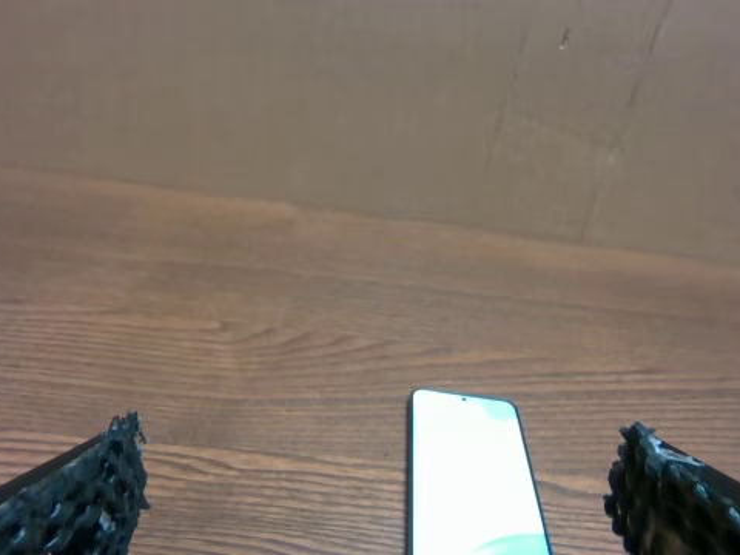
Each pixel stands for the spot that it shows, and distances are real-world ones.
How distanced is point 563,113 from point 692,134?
16.4cm

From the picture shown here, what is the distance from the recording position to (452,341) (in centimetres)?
41.7

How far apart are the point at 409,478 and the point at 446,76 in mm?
433

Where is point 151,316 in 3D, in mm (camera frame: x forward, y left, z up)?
(391, 168, -30)

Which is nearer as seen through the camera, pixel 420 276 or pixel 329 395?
pixel 329 395

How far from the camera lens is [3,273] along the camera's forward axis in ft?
1.354

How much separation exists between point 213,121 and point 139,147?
9.5 centimetres

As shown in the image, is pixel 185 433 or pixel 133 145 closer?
pixel 185 433

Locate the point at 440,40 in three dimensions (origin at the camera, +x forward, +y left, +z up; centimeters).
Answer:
(53.4, -7.6, 25.4)

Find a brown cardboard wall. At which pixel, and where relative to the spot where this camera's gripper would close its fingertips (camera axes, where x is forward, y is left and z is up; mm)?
[384,107], offset (473, -15, 227)

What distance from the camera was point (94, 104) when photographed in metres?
0.566

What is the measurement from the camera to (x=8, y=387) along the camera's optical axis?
313 millimetres

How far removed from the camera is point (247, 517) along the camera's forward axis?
0.260 metres

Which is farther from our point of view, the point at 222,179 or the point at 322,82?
the point at 222,179

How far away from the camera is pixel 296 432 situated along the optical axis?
31.2 centimetres

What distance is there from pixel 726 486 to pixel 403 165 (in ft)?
1.826

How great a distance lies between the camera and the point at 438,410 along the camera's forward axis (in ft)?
1.105

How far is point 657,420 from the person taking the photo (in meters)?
0.367
